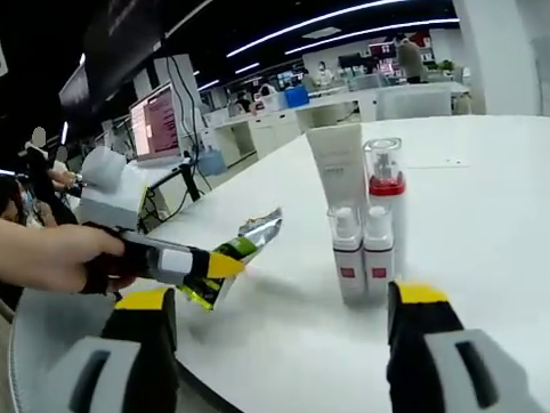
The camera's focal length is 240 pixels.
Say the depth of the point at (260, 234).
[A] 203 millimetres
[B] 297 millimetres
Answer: [B] 297 millimetres
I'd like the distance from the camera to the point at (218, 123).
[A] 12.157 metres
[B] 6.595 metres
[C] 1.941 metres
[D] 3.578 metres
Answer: [D] 3.578 metres
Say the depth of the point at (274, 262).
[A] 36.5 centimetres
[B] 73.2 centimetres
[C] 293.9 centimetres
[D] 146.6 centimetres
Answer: [A] 36.5 centimetres
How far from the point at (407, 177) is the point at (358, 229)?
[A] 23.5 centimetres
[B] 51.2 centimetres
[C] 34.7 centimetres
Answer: [C] 34.7 centimetres
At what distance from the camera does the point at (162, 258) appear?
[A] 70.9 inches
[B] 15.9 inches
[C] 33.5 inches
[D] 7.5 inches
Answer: [D] 7.5 inches
